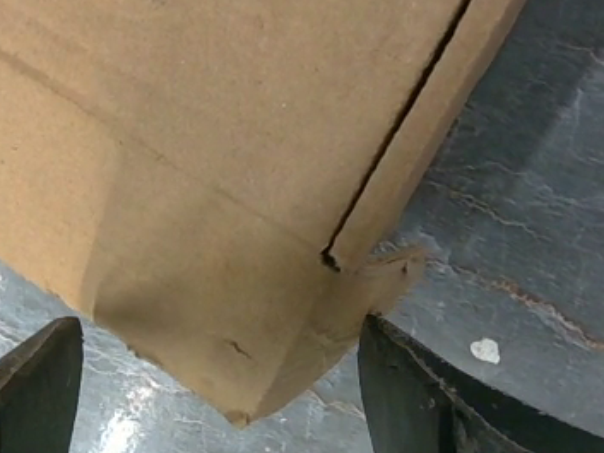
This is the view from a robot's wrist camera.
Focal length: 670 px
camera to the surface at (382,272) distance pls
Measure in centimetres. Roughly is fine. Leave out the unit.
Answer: 14
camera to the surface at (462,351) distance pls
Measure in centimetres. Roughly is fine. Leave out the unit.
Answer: 17
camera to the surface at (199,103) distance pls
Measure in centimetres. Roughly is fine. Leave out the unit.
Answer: 12
